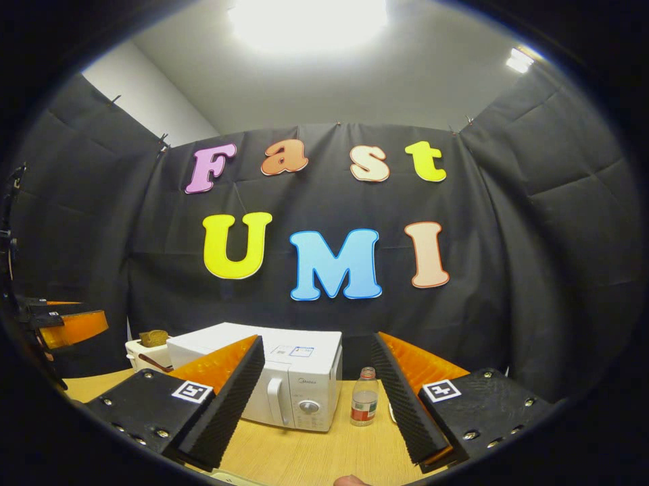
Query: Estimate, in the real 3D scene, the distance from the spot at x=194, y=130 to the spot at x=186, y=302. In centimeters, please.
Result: 219.5
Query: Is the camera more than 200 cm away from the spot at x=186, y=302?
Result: no
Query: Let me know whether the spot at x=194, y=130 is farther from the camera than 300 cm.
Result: no
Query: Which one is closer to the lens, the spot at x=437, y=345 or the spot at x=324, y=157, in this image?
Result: spot at x=437, y=345
